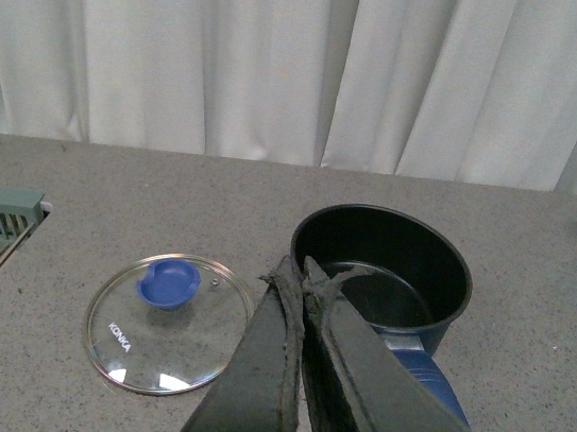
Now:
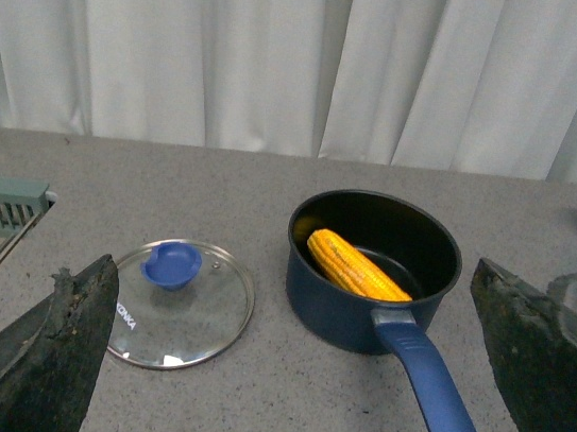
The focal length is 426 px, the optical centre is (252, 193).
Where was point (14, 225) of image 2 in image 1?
[8, 235]
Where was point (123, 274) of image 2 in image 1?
[119, 290]
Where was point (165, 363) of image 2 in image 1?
[161, 388]
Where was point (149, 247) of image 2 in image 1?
[146, 262]
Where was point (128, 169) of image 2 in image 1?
[125, 178]
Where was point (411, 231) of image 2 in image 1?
[418, 248]
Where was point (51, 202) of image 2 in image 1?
[46, 212]
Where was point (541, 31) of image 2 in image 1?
[551, 39]
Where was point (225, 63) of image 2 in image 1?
[226, 69]
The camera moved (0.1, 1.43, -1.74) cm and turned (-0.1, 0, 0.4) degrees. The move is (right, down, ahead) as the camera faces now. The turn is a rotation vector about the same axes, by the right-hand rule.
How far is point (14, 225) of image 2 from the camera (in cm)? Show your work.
In image 1: (8, 235)
Lens distortion: small
With the camera's turn undone = (8, 235) rotated by (0.1, 0, -0.4) degrees = (8, 236)
Parallax in y = 236 - 225 = 11 px
Pixels from centre = 236 - 193 = 43 px
Depth = (focal length × move down - pixels from centre × move ahead) / parallax = (426 × 1.43 - 43 × (-1.74)) / 11 = (609.18 - (-74.82)) / 11 = 684 / 11 = 62.2 cm
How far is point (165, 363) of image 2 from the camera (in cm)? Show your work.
In image 1: (161, 388)
Lens distortion: small
With the camera's turn undone = (161, 388) rotated by (0.1, 0, -0.4) degrees = (162, 388)
Parallax in y = 388 - 363 = 25 px
Pixels from centre = 388 - 193 = 195 px
Depth = (focal length × move down - pixels from centre × move ahead) / parallax = (426 × 1.43 - 195 × (-1.74)) / 25 = (609.18 - (-339.3)) / 25 = 948.48 / 25 = 37.9 cm
